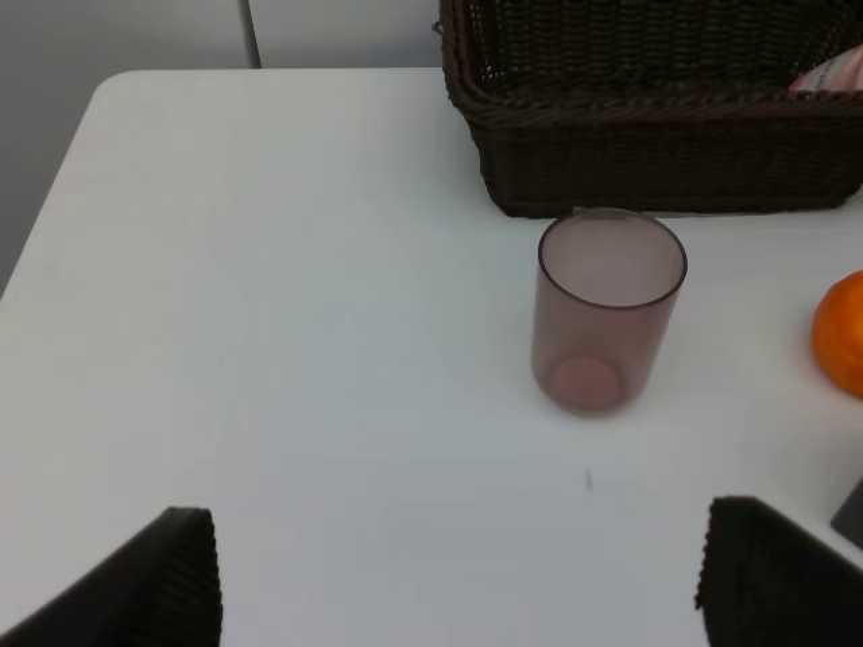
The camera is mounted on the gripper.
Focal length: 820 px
<question>Moving from the orange at pixel (843,330) to the pink cup, does the horizontal pixel coordinate increase? Answer in JSON.</question>
<answer>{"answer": "no"}</answer>
<question>Moving the center of a region of interest from the pink cup over to the orange at pixel (843,330), is the horizontal move to the right or left? Answer in JSON.</question>
<answer>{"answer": "right"}</answer>
